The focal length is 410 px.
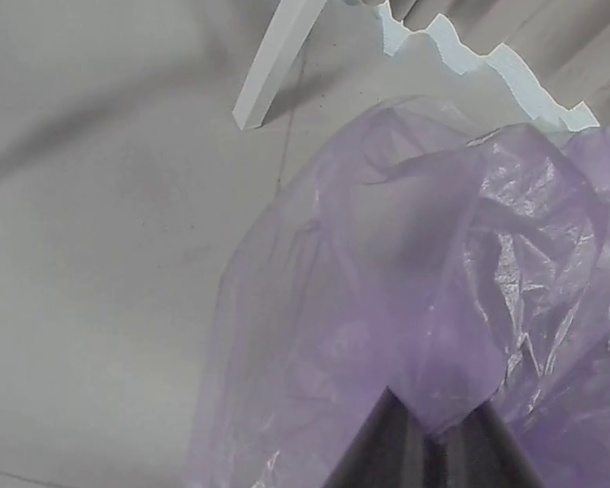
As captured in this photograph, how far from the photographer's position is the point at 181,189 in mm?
406

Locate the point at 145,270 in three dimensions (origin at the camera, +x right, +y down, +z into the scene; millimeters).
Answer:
(-141, 26, 368)

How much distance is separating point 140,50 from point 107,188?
0.176 metres

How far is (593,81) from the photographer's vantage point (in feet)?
2.120

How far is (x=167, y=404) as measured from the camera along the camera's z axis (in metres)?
0.337

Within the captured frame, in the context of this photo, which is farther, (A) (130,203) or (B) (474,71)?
(B) (474,71)

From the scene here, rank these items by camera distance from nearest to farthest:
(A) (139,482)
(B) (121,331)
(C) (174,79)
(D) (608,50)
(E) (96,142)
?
(A) (139,482), (B) (121,331), (E) (96,142), (C) (174,79), (D) (608,50)

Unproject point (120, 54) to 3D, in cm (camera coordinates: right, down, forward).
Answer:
(-21.9, -20.0, 42.7)

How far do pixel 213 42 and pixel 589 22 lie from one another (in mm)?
689

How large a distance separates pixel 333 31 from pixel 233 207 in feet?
1.128

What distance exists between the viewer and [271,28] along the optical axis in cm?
33.8

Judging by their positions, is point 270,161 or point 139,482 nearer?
point 139,482

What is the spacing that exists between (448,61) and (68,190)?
0.636 metres

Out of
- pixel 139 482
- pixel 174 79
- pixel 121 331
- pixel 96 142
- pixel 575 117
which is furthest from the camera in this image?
pixel 575 117

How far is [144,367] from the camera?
341 millimetres

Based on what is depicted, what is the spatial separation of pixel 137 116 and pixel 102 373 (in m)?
0.245

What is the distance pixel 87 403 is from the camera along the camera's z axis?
31.5 cm

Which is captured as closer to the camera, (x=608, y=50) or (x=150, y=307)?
(x=150, y=307)

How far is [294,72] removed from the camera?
1.695 feet

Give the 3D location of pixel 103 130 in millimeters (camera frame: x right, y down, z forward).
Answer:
(-205, -104, 393)

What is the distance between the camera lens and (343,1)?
61.8cm

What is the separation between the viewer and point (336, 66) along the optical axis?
0.552m

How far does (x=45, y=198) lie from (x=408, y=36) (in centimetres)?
60.9
